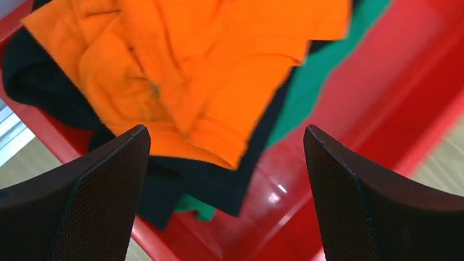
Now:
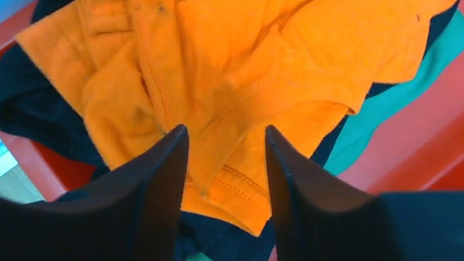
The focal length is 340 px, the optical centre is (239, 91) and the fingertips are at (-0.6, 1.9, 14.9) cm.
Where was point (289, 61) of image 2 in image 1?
[242, 25]
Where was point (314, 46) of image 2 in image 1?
[259, 11]
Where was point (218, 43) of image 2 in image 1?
[186, 14]
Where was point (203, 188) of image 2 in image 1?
[185, 133]
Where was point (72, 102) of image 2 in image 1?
[69, 74]
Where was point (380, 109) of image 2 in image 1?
[323, 63]
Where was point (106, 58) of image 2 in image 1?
[95, 35]
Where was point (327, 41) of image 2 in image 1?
[268, 8]
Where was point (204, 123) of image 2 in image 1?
[183, 78]
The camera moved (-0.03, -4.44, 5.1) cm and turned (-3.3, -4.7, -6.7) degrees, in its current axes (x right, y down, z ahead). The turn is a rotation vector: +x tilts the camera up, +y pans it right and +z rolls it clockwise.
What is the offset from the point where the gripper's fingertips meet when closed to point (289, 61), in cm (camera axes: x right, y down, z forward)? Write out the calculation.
Same point in image 1: (242, 25)
Lens distortion: small
Without the rotation = (242, 25) rotated by (3.3, 4.7, 6.7) degrees = (279, 7)
Disparity in y = 7 - 61 = -54 px
Pixels from centre = 7 - 91 = -84 px
Depth = (focal length × move down - pixels from centre × move ahead) / disparity = (340 × (-4.44) - (-84) × 5.1) / (-54) = (-1509.6 - (-428.4)) / (-54) = -1081.2 / (-54) = 20.0 cm
Right of the camera = (x - centre x) × depth / focal length = (289 - 239) × 20.0 / 340 = 2.9 cm
Down from the camera = (y - centre y) × depth / focal length = (61 - 91) × 20.0 / 340 = -1.8 cm
Offset = (right, down, depth) - fingertips = (2.9, -1.8, 20.0) - (-0.6, 1.9, 14.9) = (3.5, -3.7, 5.1) cm
Would closing now pinch that exact spot? no
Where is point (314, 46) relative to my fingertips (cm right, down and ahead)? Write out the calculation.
Same point in image 1: (259, 11)
Lens distortion: small
Without the rotation = (259, 11) rotated by (3.3, 4.7, 6.7) degrees = (298, -6)
Disparity in y = -6 - 46 = -52 px
Pixels from centre = -6 - 91 = -97 px
Depth = (focal length × move down - pixels from centre × move ahead) / disparity = (340 × (-4.44) - (-97) × 5.1) / (-52) = (-1509.6 - (-494.7)) / (-52) = -1014.9 / (-52) = 19.5 cm
Right of the camera = (x - centre x) × depth / focal length = (314 - 239) × 19.5 / 340 = 4.3 cm
Down from the camera = (y - centre y) × depth / focal length = (46 - 91) × 19.5 / 340 = -2.6 cm
Offset = (right, down, depth) - fingertips = (4.3, -2.6, 19.5) - (-0.6, 1.9, 14.9) = (4.9, -4.5, 4.6) cm
Would closing now pinch that exact spot? no
